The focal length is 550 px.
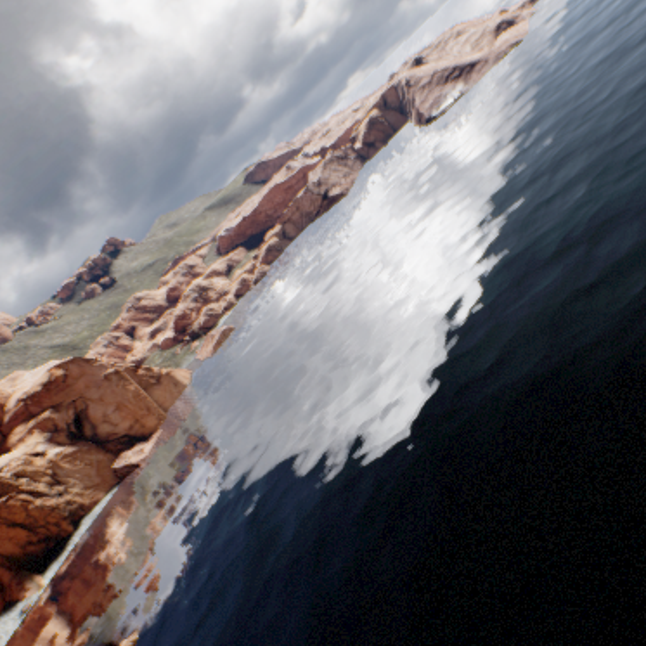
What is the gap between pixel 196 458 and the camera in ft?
257

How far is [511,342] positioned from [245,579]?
2946 cm

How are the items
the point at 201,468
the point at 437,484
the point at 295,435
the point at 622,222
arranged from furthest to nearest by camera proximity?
the point at 201,468
the point at 295,435
the point at 622,222
the point at 437,484

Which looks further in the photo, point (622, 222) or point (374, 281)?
point (374, 281)

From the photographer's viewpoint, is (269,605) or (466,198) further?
(466,198)

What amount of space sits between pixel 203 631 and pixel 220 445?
32.1 meters

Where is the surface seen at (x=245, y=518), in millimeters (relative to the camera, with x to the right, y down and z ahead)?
(-7401, 19286, 53639)

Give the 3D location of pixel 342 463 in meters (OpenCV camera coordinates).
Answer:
(1.81, 12.50, 47.82)

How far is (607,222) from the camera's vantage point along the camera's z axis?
149 feet

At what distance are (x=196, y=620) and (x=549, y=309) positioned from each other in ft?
128

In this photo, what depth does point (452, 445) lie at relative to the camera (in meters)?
38.1

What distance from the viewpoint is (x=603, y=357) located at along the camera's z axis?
33.3m

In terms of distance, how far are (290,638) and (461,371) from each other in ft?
78.4

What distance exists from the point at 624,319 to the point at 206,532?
4524 centimetres

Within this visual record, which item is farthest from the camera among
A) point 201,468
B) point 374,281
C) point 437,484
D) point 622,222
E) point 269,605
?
point 374,281

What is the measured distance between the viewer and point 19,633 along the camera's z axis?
77707 millimetres

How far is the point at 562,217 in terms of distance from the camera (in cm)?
5203

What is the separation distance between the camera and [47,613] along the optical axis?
75313 mm

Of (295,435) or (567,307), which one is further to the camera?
(295,435)

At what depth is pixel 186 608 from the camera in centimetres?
4892

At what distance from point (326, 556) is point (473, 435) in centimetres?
1412

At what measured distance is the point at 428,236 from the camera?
7647cm

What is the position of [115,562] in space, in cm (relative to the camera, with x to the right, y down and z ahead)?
(-2583, 3056, 7121)
